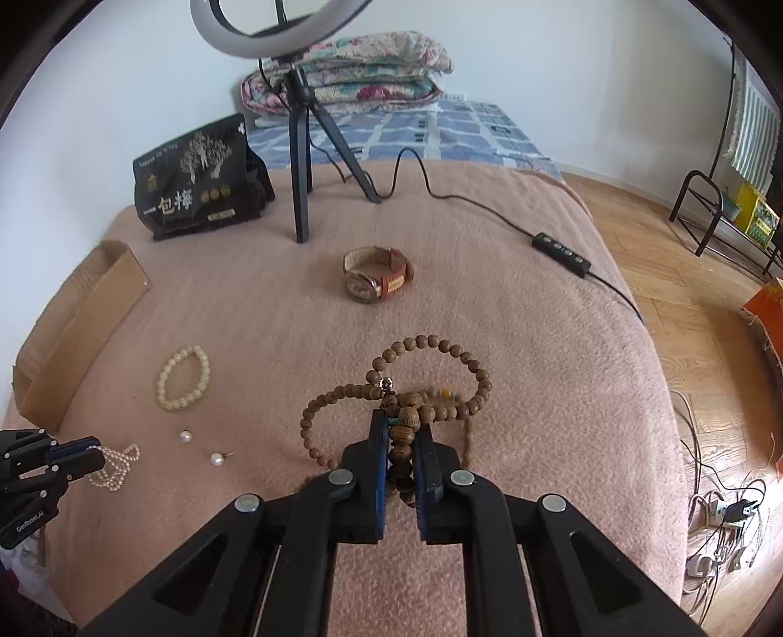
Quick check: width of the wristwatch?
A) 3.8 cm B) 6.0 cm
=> B)
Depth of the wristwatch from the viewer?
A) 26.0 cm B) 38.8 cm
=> A)
